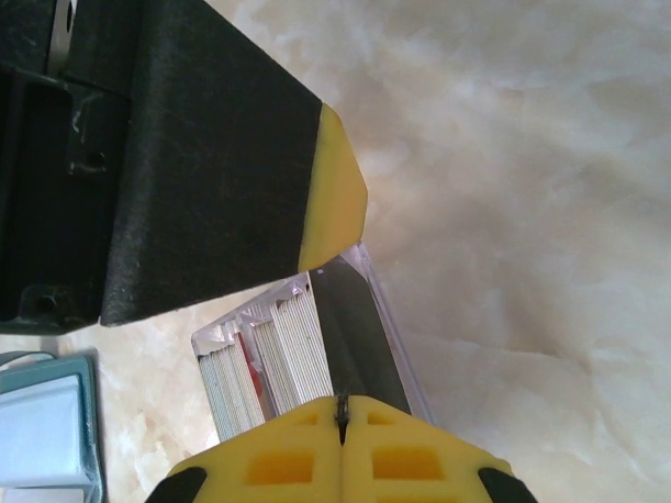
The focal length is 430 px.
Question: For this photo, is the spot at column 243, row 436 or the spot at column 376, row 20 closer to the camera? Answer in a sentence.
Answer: From the camera's viewpoint, the closer of the spot at column 243, row 436 and the spot at column 376, row 20 is the spot at column 243, row 436.

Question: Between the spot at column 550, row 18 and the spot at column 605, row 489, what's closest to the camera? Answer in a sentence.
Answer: The nearer to the camera, of the spot at column 550, row 18 and the spot at column 605, row 489, is the spot at column 605, row 489.

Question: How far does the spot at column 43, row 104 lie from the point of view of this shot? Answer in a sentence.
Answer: The picture puts the spot at column 43, row 104 at a depth of 7.3 centimeters.

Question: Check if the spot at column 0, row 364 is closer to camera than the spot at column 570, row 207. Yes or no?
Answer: No

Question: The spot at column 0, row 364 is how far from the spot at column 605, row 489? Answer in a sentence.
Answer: From the spot at column 605, row 489 to the spot at column 0, row 364 it is 38.7 centimeters.

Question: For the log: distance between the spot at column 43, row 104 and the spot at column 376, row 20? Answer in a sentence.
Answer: The 3D distance between the spot at column 43, row 104 and the spot at column 376, row 20 comes to 19.2 centimeters.

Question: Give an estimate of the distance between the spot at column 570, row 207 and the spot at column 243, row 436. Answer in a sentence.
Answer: The distance from the spot at column 570, row 207 to the spot at column 243, row 436 is 16.2 centimeters.

